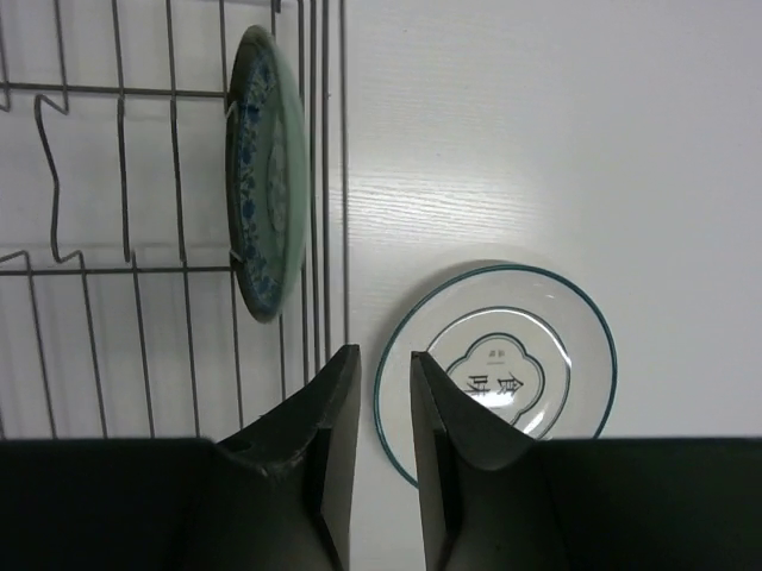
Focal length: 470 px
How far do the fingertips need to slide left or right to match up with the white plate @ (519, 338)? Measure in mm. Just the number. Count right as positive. 109
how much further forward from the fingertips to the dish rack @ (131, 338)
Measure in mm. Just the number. 108
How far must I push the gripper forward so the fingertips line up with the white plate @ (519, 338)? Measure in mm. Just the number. 137
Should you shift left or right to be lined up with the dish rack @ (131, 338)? left
